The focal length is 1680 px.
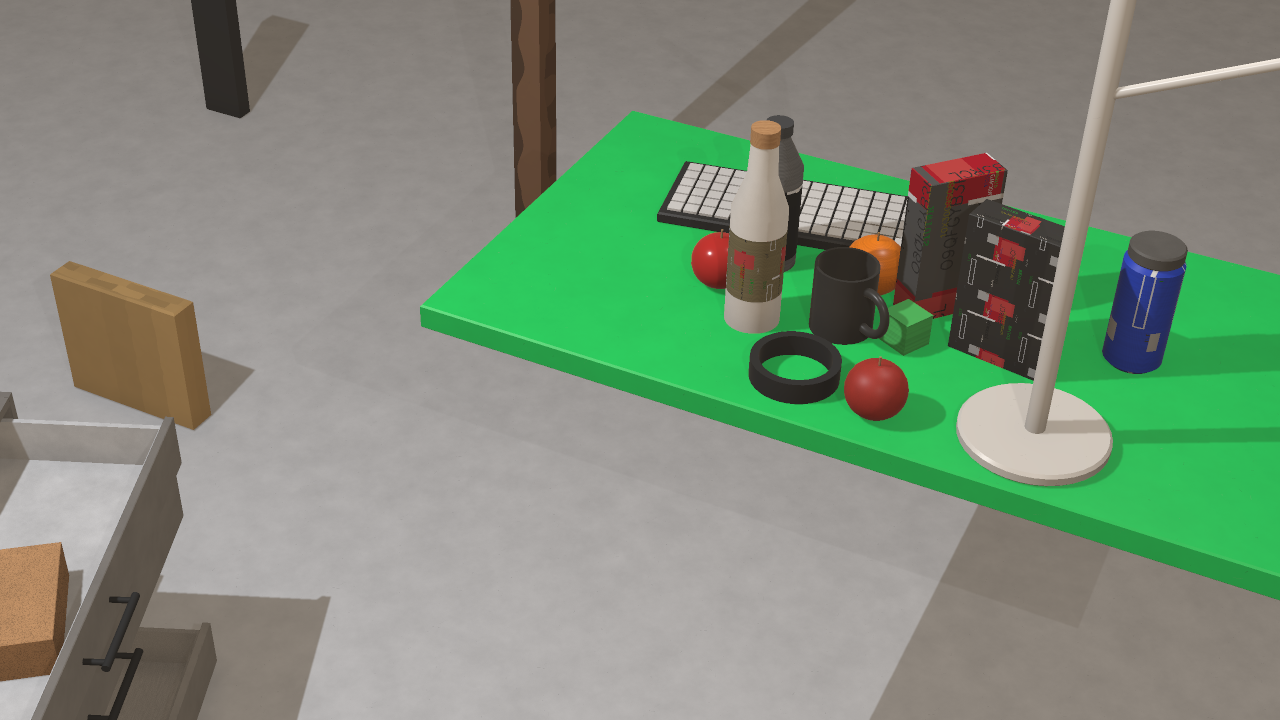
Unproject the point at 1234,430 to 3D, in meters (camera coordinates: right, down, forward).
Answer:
(0.592, 0.070, 1.670)

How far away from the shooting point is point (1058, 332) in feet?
5.133

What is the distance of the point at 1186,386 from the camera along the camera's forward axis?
1.728 metres

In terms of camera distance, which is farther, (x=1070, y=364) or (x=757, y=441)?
(x=757, y=441)

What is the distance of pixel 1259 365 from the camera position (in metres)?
1.761

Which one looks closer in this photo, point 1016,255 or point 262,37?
point 1016,255

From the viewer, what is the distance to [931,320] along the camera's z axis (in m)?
1.759

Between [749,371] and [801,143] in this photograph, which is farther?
[801,143]

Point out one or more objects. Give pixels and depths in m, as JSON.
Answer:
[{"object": "box", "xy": [1005, 286], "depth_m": 1.694}, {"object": "mug", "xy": [846, 297], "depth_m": 1.738}]

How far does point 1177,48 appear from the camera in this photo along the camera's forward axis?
14.839 ft

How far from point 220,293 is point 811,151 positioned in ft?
4.712

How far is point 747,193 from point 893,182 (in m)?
0.407

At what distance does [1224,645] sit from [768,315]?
52.89 inches

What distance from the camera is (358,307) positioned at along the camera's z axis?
11.282 feet

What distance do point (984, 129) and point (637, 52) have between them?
0.938 m

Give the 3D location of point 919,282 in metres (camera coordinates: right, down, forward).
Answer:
(0.296, -0.082, 1.776)

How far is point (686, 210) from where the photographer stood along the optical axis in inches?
76.96

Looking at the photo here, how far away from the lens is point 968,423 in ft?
5.402
